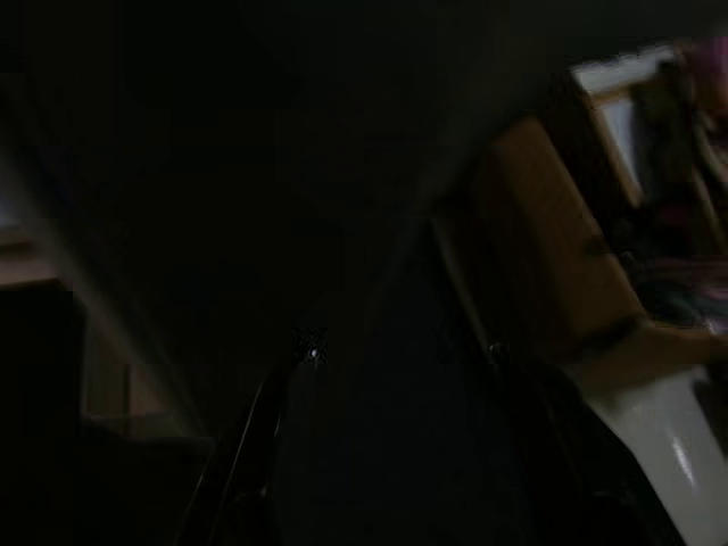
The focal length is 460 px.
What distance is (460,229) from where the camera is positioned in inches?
33.18

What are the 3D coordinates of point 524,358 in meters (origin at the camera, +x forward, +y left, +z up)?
(0.102, -0.036, -0.020)

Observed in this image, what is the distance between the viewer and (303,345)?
4.28 inches

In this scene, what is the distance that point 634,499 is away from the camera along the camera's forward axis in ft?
0.22

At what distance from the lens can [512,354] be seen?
0.343 feet

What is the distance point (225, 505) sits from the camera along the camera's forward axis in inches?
2.65

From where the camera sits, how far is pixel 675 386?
2.727 feet

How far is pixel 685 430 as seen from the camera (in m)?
0.81

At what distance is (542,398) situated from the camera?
3.41 inches

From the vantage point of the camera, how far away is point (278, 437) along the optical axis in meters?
0.08

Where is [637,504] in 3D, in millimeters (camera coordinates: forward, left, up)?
(66, -39, -34)
